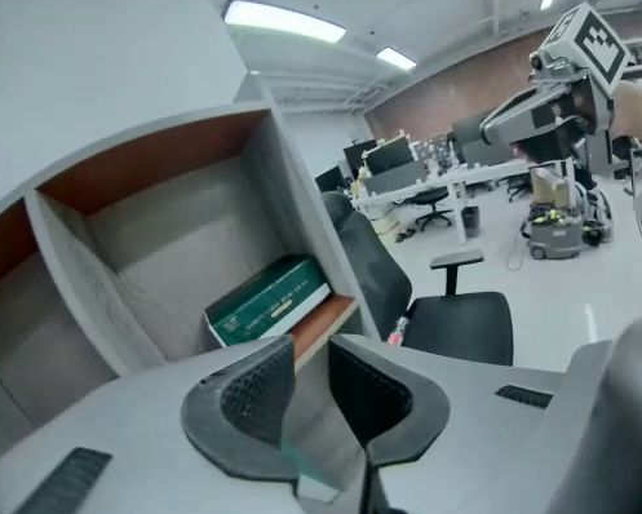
Q: What is the distance between the camera and the surface at 319,198?
A) 13.0 cm B) 23.5 cm
A: B
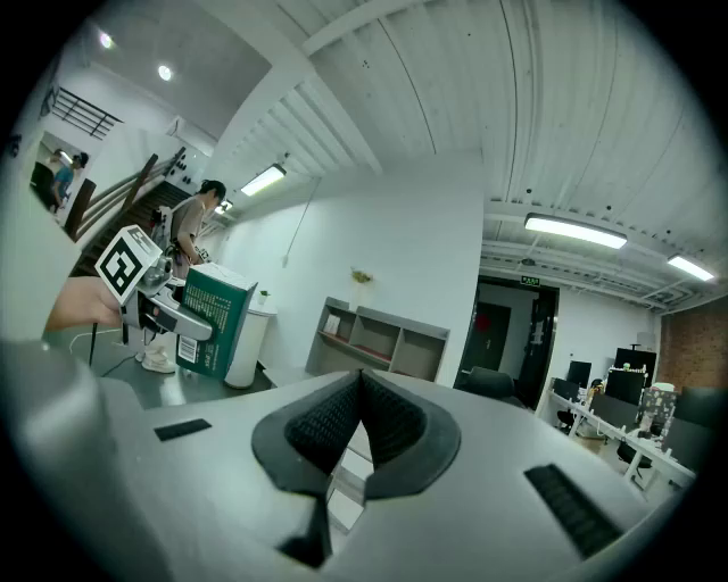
Q: What is the distance between the camera and the surface at 377,283?
A) 640.7 cm B) 219.1 cm C) 128.1 cm D) 374.6 cm
A: C
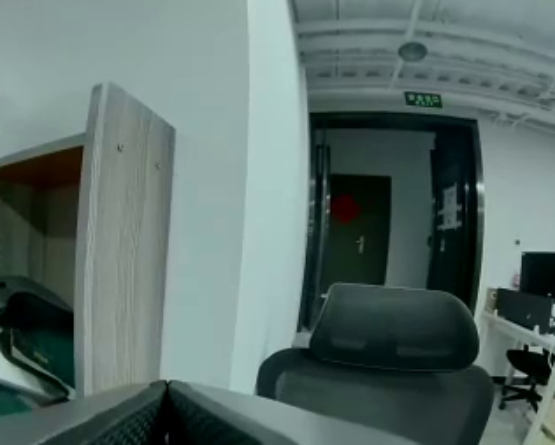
Q: What is the distance between the camera and the surface at 143,32?
A) 356.6 cm B) 74.8 cm C) 34.2 cm D) 163.3 cm
A: C
